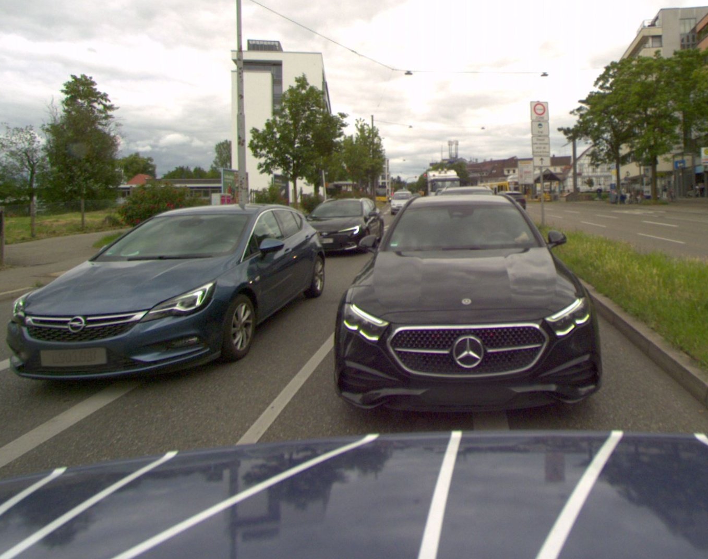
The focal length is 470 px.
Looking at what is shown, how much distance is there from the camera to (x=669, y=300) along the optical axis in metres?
5.00

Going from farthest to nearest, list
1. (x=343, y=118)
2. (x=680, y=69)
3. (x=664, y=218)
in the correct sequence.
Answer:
(x=680, y=69)
(x=343, y=118)
(x=664, y=218)

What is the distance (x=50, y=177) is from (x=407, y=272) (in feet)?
196

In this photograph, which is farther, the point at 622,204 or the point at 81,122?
the point at 81,122

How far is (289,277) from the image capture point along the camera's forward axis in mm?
6206

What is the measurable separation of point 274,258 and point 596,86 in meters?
40.0

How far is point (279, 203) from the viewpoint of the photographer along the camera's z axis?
25312 mm

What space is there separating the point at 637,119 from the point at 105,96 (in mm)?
55822

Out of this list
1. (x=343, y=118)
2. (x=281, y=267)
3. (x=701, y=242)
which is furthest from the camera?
(x=343, y=118)

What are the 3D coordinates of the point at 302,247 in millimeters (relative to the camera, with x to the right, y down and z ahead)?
(-640, -481, 6975)

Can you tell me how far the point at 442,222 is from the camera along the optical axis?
15.5 feet

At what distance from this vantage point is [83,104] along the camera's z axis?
57201 millimetres

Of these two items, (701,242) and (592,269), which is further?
(701,242)

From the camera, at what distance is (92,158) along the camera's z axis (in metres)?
52.4

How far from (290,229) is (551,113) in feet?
32.1

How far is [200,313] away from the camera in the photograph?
14.8 feet

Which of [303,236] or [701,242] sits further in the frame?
[701,242]

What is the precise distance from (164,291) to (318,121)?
2596 cm

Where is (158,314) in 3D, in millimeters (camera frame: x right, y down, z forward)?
(-1488, 232, 4371)

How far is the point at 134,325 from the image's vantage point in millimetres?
4280

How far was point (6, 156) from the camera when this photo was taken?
51.9m

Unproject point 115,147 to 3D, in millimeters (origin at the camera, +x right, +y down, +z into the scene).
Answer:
(-23141, -13636, 52515)

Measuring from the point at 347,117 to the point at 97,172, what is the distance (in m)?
34.4
